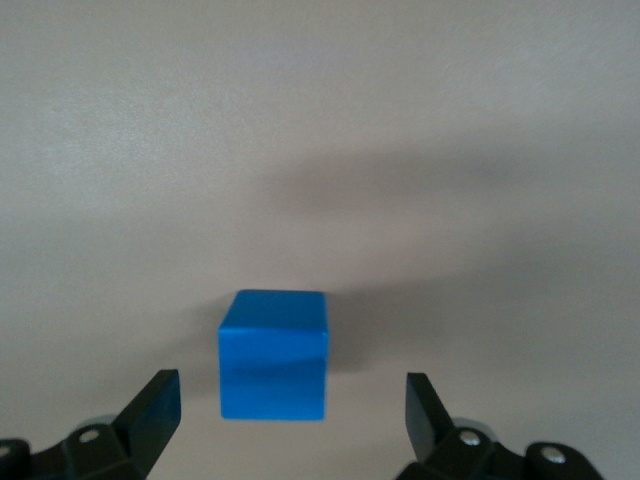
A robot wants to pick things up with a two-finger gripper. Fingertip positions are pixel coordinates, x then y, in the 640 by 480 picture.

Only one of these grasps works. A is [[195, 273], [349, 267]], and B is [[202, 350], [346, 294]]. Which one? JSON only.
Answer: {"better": "B", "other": "slips"}

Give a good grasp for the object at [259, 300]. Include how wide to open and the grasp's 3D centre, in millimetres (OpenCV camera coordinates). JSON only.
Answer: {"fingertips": [[210, 344], [345, 344]], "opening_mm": 73, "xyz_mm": [-24, 55, 208]}

